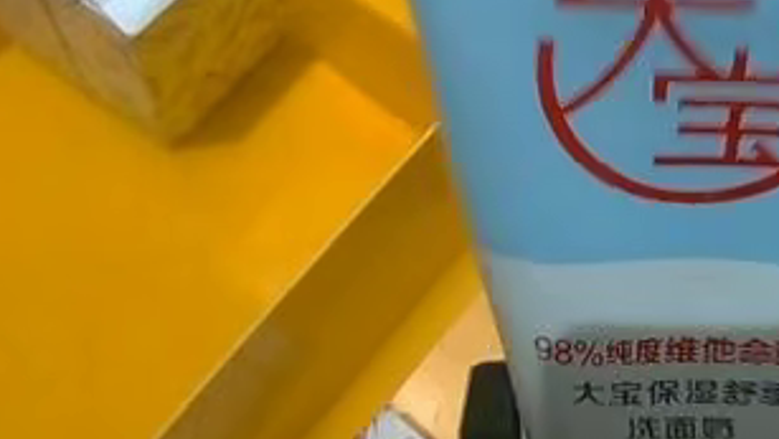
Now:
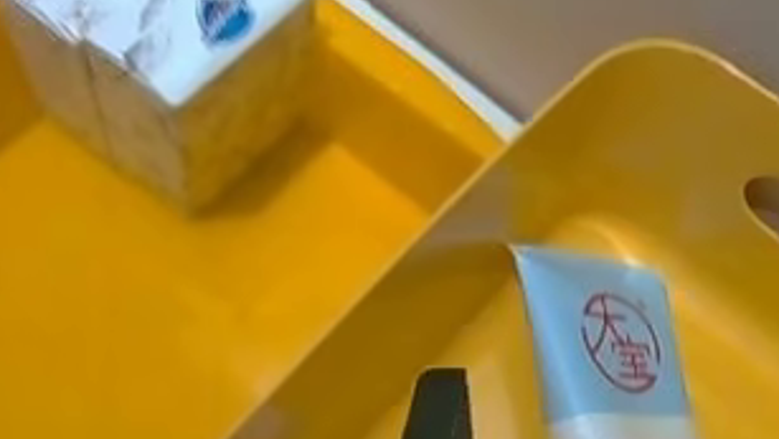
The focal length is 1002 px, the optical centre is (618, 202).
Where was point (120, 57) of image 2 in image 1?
out of view
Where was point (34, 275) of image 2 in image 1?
[14, 210]
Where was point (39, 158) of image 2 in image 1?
[11, 87]
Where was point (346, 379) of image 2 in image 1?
[329, 318]
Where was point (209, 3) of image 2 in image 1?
out of view
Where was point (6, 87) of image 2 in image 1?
out of view
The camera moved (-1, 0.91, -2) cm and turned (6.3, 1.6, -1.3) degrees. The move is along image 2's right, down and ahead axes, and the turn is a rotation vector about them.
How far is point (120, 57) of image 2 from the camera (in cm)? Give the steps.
Match in image 1: out of view, so can't triangulate
Depth by eye ≈ 28.6 cm
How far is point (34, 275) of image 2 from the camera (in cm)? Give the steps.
Match in image 1: (14, 210)
Lens distortion: small
Corrected for the turn = (14, 210) rotated by (-6.3, -1.6, 1.3) degrees = (-30, 307)
Parallax in x = -30 - 34 = -64 px
Pixels from centre = -30 - 618 = -648 px
Depth = (focal length · move right - pixels from centre · move ahead) / parallax = (1002 · (-1) - (-648) · (-2)) / (-64) = (-1002 - 1296) / (-64) = -2298 / (-64) = 35.9 cm
